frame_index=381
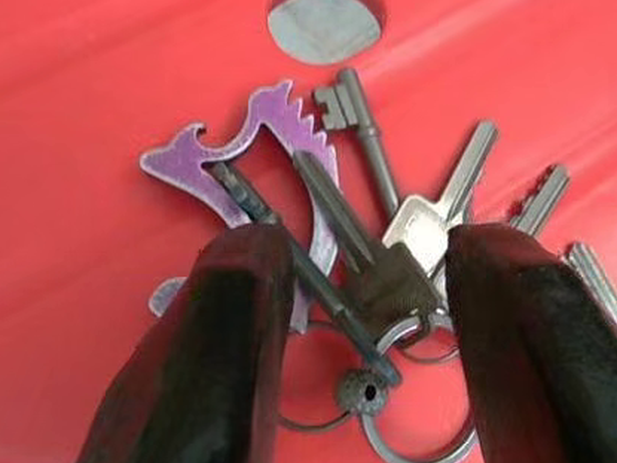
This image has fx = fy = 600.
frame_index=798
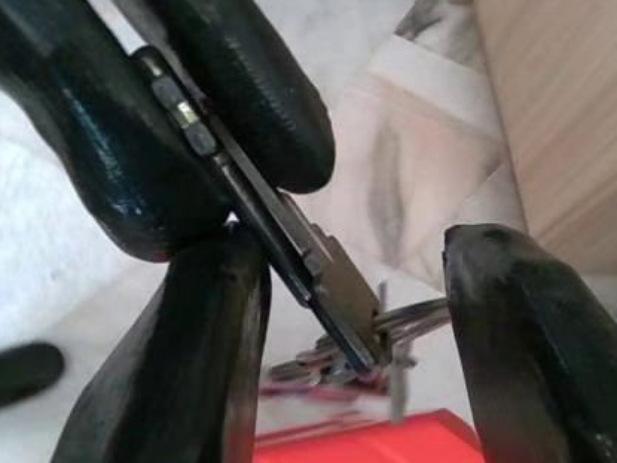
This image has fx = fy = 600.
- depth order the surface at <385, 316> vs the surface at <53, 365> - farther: surface at <53, 365>
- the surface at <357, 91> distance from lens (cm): 99.0
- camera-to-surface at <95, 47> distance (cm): 7.8
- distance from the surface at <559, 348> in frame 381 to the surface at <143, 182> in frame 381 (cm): 10.6
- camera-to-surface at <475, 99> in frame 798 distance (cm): 102.1
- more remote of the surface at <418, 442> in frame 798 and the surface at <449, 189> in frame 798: surface at <449, 189> in frame 798
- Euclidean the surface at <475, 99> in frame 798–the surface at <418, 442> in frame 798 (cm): 78.1
